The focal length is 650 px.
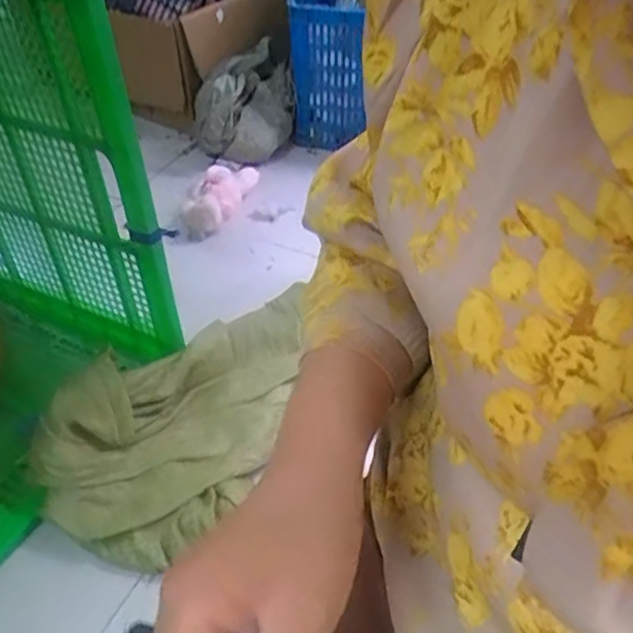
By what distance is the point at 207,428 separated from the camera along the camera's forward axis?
3.352 ft

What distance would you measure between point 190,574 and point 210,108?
1487 mm

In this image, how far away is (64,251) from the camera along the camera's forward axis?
113.2 cm

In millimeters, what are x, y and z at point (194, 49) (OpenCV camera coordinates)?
(-310, -679, 1647)

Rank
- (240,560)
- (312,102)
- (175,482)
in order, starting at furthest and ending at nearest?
(312,102)
(175,482)
(240,560)

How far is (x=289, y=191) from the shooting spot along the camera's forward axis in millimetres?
1561

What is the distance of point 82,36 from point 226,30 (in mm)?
1013

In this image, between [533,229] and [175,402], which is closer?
[533,229]

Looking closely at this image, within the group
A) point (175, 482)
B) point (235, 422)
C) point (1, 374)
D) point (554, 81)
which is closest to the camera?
point (554, 81)

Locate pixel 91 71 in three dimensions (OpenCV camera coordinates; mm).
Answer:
(-295, -321, 846)

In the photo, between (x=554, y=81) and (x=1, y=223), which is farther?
(x=1, y=223)

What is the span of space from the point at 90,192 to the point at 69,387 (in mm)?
304

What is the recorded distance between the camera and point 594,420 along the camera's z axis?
0.206m

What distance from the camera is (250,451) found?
0.966 meters

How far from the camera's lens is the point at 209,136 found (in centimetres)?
162.3

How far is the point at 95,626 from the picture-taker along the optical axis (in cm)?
82.3

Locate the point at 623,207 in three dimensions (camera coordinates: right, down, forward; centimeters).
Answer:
(9.6, -3.4, 20.4)

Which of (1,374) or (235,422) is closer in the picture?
(235,422)

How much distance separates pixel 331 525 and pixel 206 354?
2.860ft

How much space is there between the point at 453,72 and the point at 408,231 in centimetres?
6.1

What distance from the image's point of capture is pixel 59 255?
1.158m

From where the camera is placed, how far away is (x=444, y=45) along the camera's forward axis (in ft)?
0.789

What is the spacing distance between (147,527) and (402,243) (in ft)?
2.509
